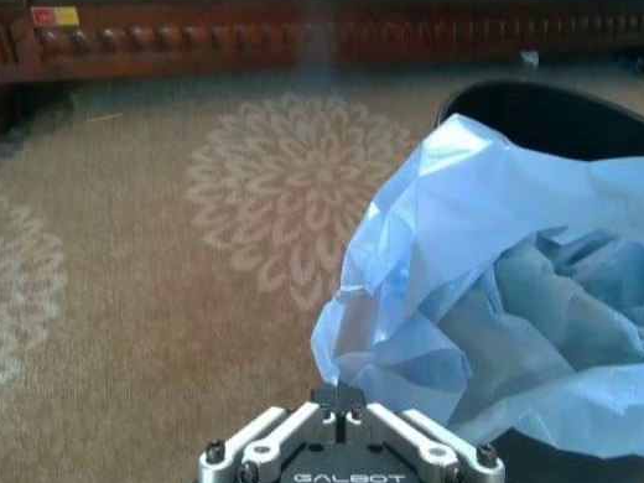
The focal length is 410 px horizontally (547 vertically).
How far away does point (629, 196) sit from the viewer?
0.21 m

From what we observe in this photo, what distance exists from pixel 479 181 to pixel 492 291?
0.140 feet

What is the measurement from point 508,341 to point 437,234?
56 mm

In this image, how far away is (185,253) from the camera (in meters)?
0.55

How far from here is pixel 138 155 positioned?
66.3cm

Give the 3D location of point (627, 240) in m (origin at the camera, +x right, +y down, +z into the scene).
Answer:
(0.156, 0.000, 0.207)

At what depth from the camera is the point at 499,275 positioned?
0.21 m

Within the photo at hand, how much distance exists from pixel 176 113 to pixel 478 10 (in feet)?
2.00

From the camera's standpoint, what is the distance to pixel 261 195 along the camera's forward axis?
639mm

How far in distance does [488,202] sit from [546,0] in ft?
2.86

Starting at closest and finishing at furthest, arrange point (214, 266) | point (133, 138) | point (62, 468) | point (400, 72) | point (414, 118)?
point (62, 468)
point (214, 266)
point (133, 138)
point (414, 118)
point (400, 72)

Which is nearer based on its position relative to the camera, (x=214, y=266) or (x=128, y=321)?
(x=128, y=321)

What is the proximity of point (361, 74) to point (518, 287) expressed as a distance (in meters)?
0.79

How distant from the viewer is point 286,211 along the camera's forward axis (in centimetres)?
62.4

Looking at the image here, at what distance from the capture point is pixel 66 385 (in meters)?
0.41

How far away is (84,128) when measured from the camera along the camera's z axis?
689 mm

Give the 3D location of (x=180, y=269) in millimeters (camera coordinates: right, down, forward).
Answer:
(-186, 28, 528)

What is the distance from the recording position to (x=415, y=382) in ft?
0.63

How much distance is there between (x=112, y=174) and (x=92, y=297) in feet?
0.65

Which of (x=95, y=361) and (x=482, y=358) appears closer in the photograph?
(x=482, y=358)

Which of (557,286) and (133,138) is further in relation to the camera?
(133,138)

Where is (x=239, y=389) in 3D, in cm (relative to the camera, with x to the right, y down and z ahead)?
(-9.0, 12.2, 43.7)

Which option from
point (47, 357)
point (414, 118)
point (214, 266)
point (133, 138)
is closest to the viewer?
point (47, 357)
